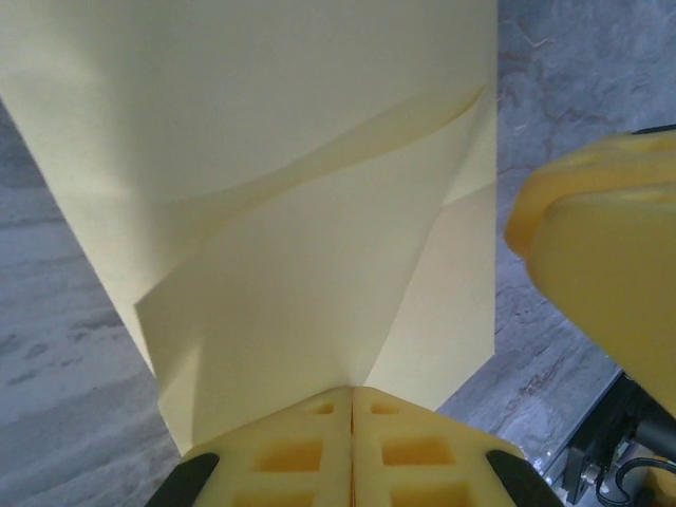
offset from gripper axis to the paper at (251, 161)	Left by 1.6cm and up by 5.6cm.
